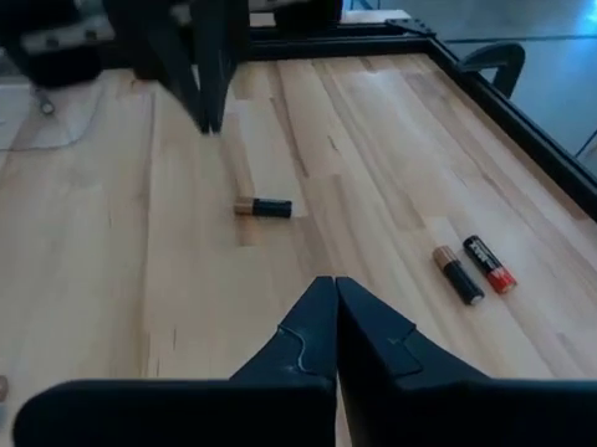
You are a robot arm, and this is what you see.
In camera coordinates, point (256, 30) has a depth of 58 centimeters.
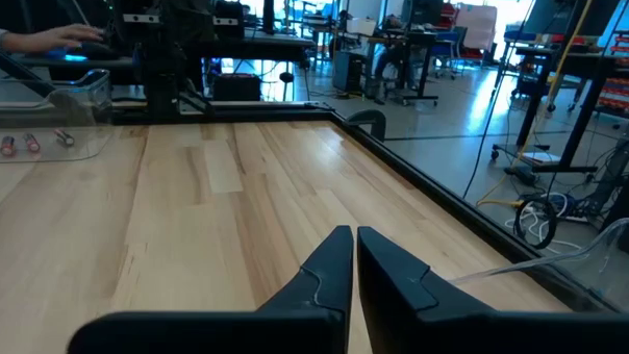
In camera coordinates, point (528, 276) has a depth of 34 centimeters.
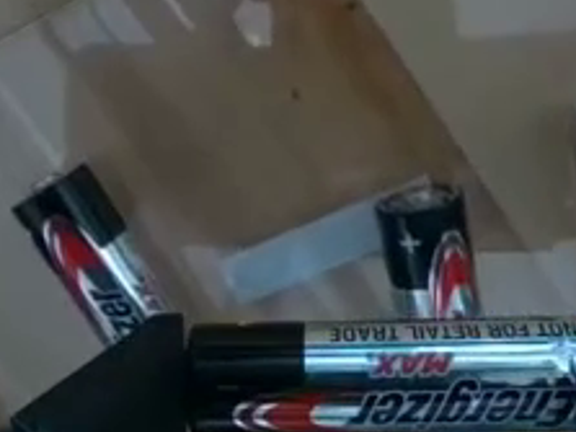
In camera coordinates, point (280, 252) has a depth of 15 centimeters.
